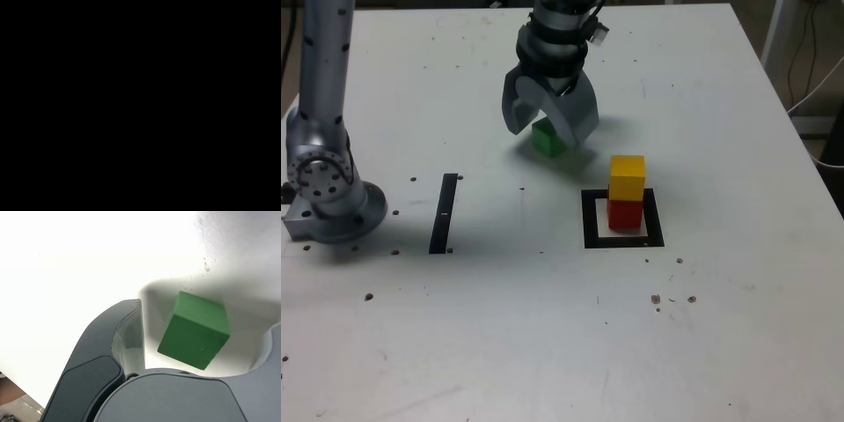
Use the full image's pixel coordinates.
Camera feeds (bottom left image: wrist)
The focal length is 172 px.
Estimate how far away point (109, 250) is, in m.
0.146
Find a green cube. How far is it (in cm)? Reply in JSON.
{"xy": [195, 330], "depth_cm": 11.7}
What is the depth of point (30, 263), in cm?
18.0
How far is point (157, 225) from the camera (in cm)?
12.5
